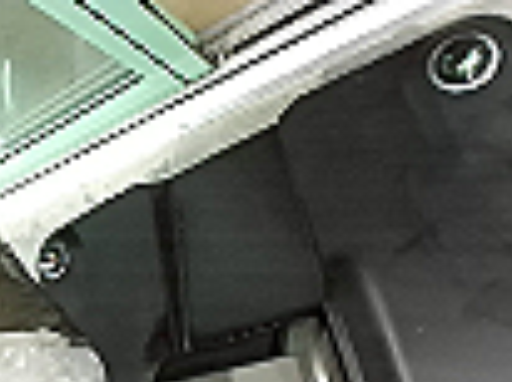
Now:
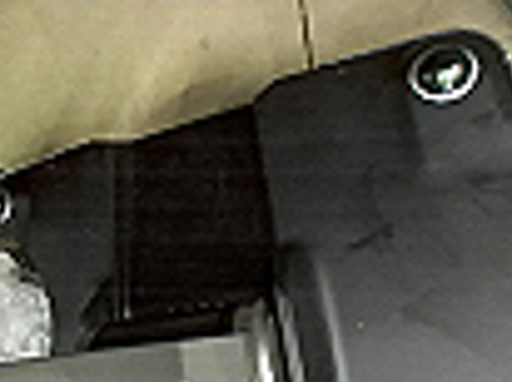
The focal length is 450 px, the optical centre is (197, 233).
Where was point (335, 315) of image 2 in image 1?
[392, 322]
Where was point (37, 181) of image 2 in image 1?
[85, 231]
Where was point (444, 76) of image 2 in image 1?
[464, 66]
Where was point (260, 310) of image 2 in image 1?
[313, 327]
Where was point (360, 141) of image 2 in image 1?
[388, 144]
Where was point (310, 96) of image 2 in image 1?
[331, 109]
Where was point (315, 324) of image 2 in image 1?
[373, 335]
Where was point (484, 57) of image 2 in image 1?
[504, 38]
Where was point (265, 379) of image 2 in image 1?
out of view
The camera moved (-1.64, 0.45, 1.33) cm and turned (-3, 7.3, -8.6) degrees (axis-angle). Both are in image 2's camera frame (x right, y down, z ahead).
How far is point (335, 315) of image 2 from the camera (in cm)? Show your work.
Same point in image 1: (392, 322)
Lens distortion: small
Corrected for the turn = (392, 322) rotated by (3, -7.3, 8.6) degrees = (313, 317)
Disparity in x = 313 - 335 = -22 px
Pixels from centre = 313 - 197 = 116 px
Depth = (focal length · move right - pixels from centre · move ahead) / disparity = (450 · (-1.64) - 116 · 1.33) / (-22) = (-738 - 154.28) / (-22) = -892.28 / (-22) = 40.6 cm
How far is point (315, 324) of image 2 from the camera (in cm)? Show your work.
Same point in image 1: (373, 335)
Lens distortion: small
Corrected for the turn = (373, 335) rotated by (3, -7.3, 8.6) degrees = (294, 327)
Disparity in x = 294 - 315 = -21 px
Pixels from centre = 294 - 197 = 97 px
Depth = (focal length · move right - pixels from centre · move ahead) / disparity = (450 · (-1.64) - 97 · 1.33) / (-21) = (-738 - 129.01) / (-21) = -867.01 / (-21) = 41.3 cm
